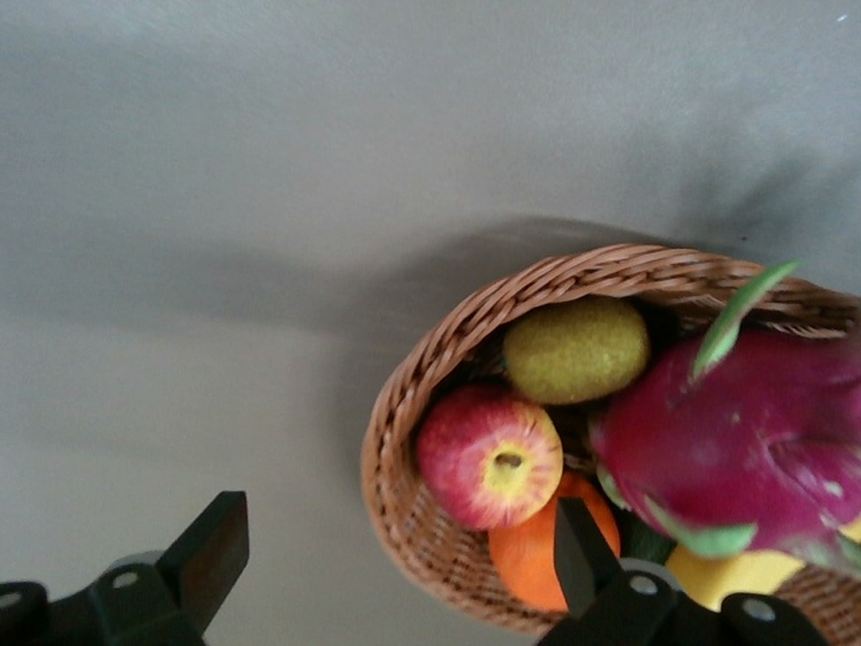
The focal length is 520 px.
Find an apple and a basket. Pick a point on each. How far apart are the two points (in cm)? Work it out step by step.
Apple: pixel (489, 444), depth ~ 23.8 cm
Basket: pixel (444, 557), depth ~ 29.9 cm
Difference across the image ~ 8.1 cm
Depth difference = 29.9 - 23.8 = 6.1 cm
Total distance = sqrt(difference across the image**2 + depth difference**2) = sqrt(8.1**2 + 6.1**2) = 10.1 cm
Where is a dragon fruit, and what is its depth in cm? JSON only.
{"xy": [731, 447], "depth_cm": 19.7}
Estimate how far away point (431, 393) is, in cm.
26.3
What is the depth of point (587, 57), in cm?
23.9
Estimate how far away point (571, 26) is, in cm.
23.4
